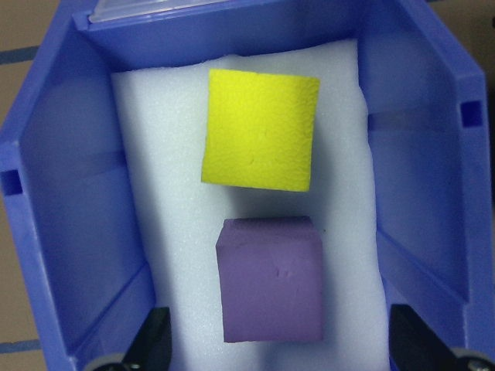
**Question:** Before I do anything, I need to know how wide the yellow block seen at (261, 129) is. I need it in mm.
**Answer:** Roughly 57 millimetres.

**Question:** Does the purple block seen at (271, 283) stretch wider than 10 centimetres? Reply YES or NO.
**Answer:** NO.

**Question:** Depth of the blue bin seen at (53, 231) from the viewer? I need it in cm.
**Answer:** Roughly 16.4 centimetres.

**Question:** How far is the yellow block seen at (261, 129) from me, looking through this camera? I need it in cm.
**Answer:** Roughly 18.9 centimetres.

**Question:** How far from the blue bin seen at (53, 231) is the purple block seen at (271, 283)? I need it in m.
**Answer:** Roughly 0.115 metres.

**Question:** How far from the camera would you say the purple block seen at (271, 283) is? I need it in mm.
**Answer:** Roughly 204 millimetres.

